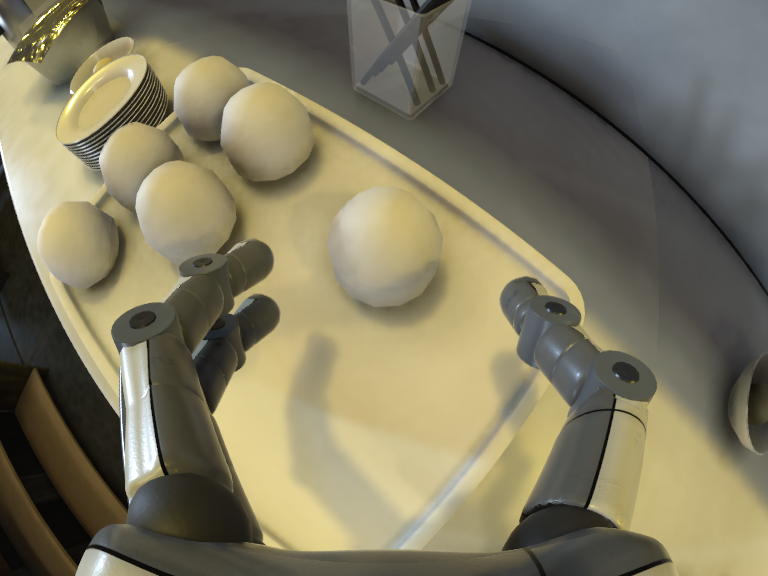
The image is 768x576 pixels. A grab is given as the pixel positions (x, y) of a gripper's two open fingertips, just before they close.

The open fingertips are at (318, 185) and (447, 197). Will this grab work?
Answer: No

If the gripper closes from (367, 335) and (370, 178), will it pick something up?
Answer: Yes

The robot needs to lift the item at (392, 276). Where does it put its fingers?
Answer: [[306, 247], [461, 255]]

